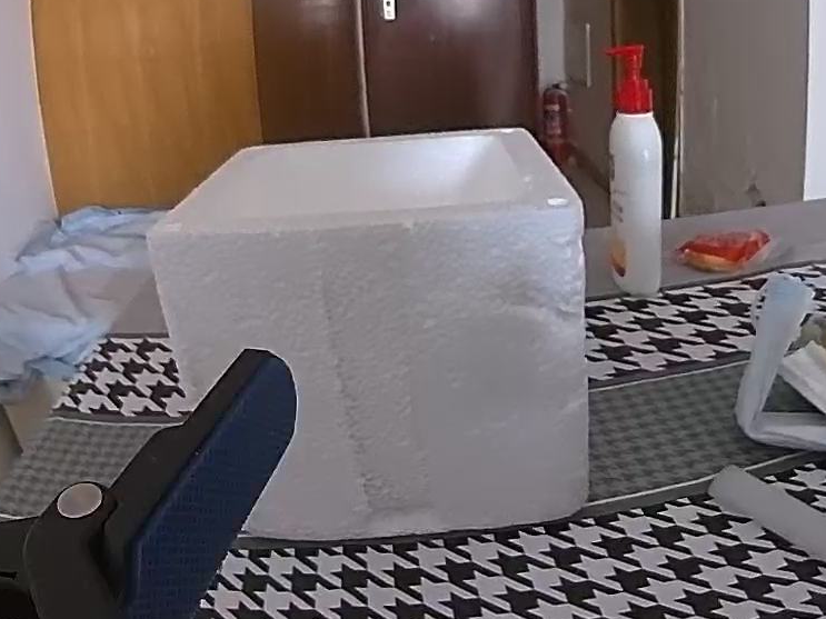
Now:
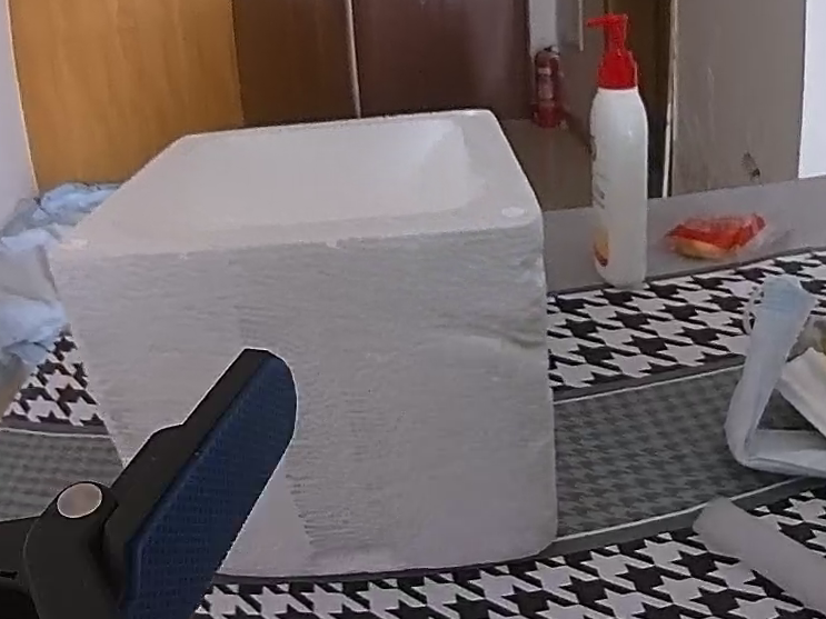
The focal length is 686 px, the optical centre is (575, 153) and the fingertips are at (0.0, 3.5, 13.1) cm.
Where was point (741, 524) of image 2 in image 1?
[752, 489]
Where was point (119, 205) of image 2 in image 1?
[188, 203]
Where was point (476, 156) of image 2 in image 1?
[518, 161]
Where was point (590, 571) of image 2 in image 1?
[618, 530]
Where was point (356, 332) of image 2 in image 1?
[420, 303]
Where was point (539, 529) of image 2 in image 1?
[574, 489]
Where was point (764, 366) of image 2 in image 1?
[768, 352]
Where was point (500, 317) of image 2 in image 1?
[546, 289]
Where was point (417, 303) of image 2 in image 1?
[474, 277]
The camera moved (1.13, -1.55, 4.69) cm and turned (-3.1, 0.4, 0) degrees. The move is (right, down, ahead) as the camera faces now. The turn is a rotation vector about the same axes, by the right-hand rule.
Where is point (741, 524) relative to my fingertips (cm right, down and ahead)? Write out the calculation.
Same point in image 1: (752, 489)
Lens distortion: too large to triangulate
Estimated depth ≈ 26.3 cm
Right of the camera ≈ 7.2 cm
Down from the camera ≈ 16.3 cm
Offset = (right, down, depth) - fingertips = (7.2, 16.3, 26.3) - (0.0, 3.5, 13.1) = (7.2, 12.8, 13.2) cm
If I closed now, would that point be between the fingertips? no
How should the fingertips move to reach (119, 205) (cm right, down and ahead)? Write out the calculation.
Same point in image 1: (188, 203)
Lens distortion: too large to triangulate
Estimated depth ≈ 23.1 cm
Right of the camera ≈ -18.4 cm
Down from the camera ≈ 2.1 cm
Offset = (right, down, depth) - fingertips = (-18.4, 2.1, 23.1) - (0.0, 3.5, 13.1) = (-18.4, -1.4, 10.0) cm
If I closed now, would that point be between the fingertips? no
